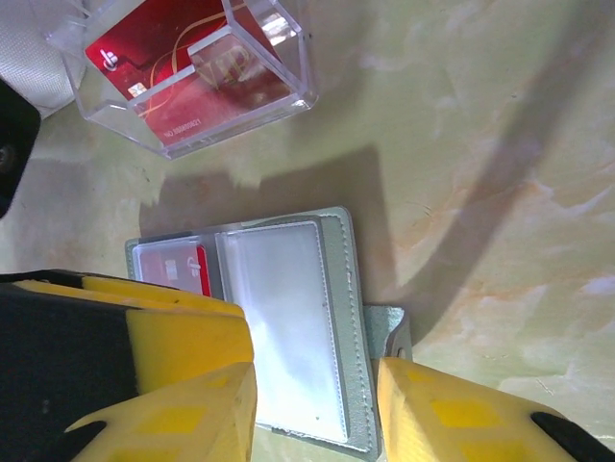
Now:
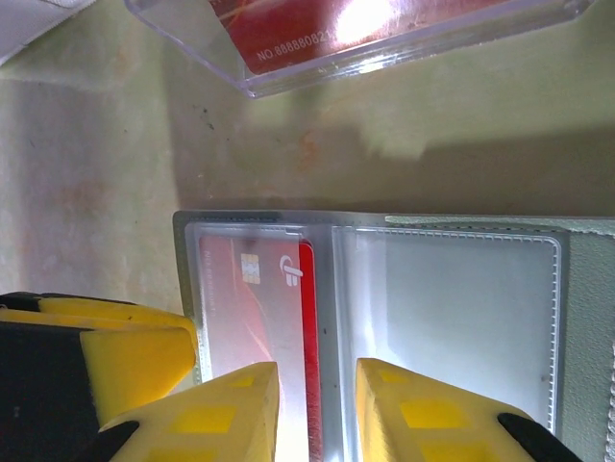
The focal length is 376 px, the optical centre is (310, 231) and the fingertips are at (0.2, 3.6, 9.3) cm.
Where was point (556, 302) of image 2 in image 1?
[321, 257]
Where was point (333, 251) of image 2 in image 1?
[217, 250]
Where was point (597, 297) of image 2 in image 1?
[337, 251]
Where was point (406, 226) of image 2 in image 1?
[251, 227]
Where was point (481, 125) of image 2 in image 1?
[284, 164]
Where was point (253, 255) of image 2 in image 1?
[172, 260]
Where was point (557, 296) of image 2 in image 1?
[321, 254]
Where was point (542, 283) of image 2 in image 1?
[313, 248]
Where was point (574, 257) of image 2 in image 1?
[324, 230]
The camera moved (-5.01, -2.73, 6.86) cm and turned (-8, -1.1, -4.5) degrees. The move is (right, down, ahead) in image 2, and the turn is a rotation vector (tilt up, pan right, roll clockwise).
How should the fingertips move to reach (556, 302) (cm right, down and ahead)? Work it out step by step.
Match in image 1: (321, 257)
Lens distortion: small
Corrected for the turn = (321, 257) rotated by (8, 1.1, 4.5) degrees = (328, 206)
Disparity in x = 328 - 556 = -228 px
Pixels from centre = 328 - 310 = 18 px
Depth = (focal length * move right - pixels from centre * move ahead) / disparity = (376 * (-5.01) - 18 * 6.86) / (-228) = (-1883.76 - 123.48) / (-228) = -2007.24 / (-228) = 8.8 cm
Right of the camera = (x - centre x) * depth / focal length = (556 - 310) * 8.8 / 376 = 5.8 cm
Down from the camera = (y - centre y) * depth / focal length = (302 - 231) * 8.8 / 376 = 1.7 cm
Offset = (right, down, depth) - fingertips = (5.8, 1.7, 8.8) - (0.2, 3.6, 9.3) = (5.6, -1.9, -0.5) cm
Between the fingers? no
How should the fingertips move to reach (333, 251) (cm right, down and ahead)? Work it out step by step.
Match in image 1: (217, 250)
Lens distortion: small
Corrected for the turn = (217, 250) rotated by (8, 1.1, 4.5) degrees = (225, 190)
Disparity in x = 225 - 333 = -108 px
Pixels from centre = 225 - 310 = -85 px
Depth = (focal length * move right - pixels from centre * move ahead) / disparity = (376 * (-5.01) - (-85) * 6.86) / (-108) = (-1883.76 - (-583.1)) / (-108) = -1300.66 / (-108) = 12.0 cm
Right of the camera = (x - centre x) * depth / focal length = (333 - 310) * 12.0 / 376 = 0.7 cm
Down from the camera = (y - centre y) * depth / focal length = (251 - 231) * 12.0 / 376 = 0.6 cm
Offset = (right, down, depth) - fingertips = (0.7, 0.6, 12.0) - (0.2, 3.6, 9.3) = (0.5, -3.0, 2.7) cm
Between the fingers? no
